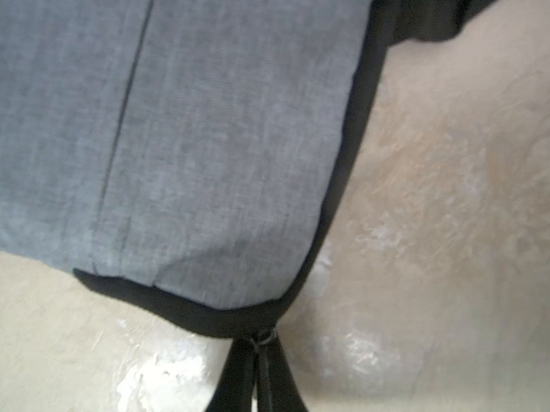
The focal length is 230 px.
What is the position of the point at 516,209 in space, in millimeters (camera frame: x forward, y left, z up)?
(108, -103, -1)

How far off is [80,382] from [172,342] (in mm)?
50

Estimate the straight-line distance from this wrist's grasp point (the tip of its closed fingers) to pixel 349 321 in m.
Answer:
0.042

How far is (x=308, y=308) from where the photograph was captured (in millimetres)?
107

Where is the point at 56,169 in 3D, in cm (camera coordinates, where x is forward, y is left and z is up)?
(6.9, 7.1, 1.1)

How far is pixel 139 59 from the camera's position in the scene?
0.070 m

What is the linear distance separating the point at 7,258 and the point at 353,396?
0.177 metres

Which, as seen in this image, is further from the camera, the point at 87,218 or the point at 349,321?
the point at 349,321

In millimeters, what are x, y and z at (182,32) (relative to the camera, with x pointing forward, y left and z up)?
(72, 30, 52)

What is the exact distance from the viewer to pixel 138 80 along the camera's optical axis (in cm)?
7.0

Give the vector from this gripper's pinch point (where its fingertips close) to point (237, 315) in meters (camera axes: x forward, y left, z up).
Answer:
(-0.008, 0.007, 0.011)

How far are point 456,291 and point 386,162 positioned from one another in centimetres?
6.0

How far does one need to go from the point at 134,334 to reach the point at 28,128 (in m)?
0.090

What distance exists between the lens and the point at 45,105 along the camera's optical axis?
0.227 feet

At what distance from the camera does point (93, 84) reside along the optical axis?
6.9 centimetres

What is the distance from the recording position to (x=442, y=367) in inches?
4.17

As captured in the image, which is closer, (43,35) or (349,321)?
(43,35)

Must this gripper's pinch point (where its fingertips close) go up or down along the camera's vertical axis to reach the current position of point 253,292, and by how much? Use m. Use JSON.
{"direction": "up", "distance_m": 0.019}

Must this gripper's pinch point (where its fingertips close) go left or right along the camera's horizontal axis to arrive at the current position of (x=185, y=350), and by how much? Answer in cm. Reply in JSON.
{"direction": "left", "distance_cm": 3.5}

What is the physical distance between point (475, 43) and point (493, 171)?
53 millimetres

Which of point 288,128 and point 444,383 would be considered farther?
point 444,383

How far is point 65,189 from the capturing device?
0.070 metres

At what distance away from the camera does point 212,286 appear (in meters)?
0.085

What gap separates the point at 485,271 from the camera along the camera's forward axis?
0.352 feet
